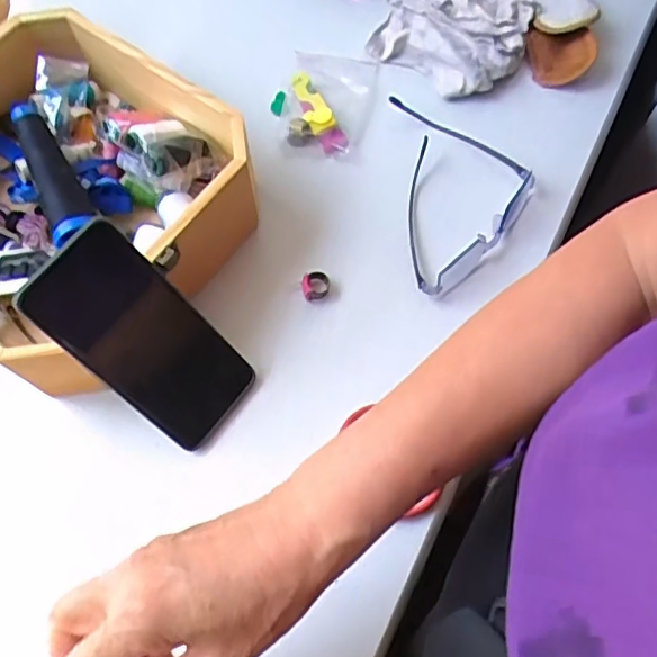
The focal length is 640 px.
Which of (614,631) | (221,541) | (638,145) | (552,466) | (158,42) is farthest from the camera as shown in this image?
(158,42)

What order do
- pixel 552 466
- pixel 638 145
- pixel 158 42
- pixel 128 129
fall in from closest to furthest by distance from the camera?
pixel 552 466 → pixel 128 129 → pixel 638 145 → pixel 158 42

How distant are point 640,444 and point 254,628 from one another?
17.8 centimetres

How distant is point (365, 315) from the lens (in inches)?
20.43

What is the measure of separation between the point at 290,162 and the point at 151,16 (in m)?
0.327

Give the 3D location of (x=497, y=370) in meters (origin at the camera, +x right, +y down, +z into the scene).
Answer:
(0.081, 0.020, 0.309)

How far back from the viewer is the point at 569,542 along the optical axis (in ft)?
0.831

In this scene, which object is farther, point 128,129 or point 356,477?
point 128,129

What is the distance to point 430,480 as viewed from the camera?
310 mm

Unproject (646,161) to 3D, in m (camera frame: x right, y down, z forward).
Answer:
(0.333, -0.175, 0.674)

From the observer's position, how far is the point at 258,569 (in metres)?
0.287

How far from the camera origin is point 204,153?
508 mm

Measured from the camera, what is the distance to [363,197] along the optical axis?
54.6 centimetres

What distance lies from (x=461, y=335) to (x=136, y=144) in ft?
1.000

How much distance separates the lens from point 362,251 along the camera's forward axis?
524mm

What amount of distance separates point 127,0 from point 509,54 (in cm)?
44.2

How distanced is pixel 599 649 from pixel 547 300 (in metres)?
0.153

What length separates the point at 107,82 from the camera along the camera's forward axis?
555 mm

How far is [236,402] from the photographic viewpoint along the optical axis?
0.480m

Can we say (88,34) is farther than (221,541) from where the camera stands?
Yes

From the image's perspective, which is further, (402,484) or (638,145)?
(638,145)

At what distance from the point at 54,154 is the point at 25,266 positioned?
0.288 feet

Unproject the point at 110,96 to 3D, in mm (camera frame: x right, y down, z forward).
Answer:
(-192, -205, 569)
